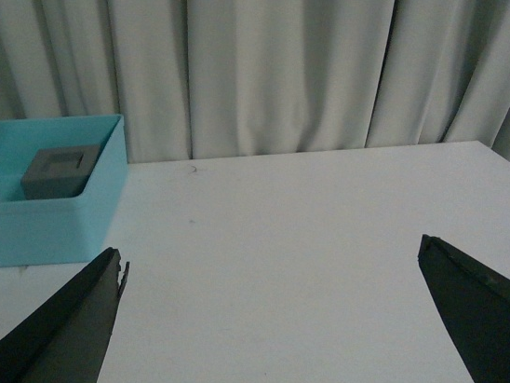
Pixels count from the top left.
(1) I'm aiming for the box seen at (52, 237): left or right from here?
Solution: Left
(2) What is the forward (approach-axis) distance from the jaw tips to the box seen at (52, 237)?
Solution: Approximately 257 mm
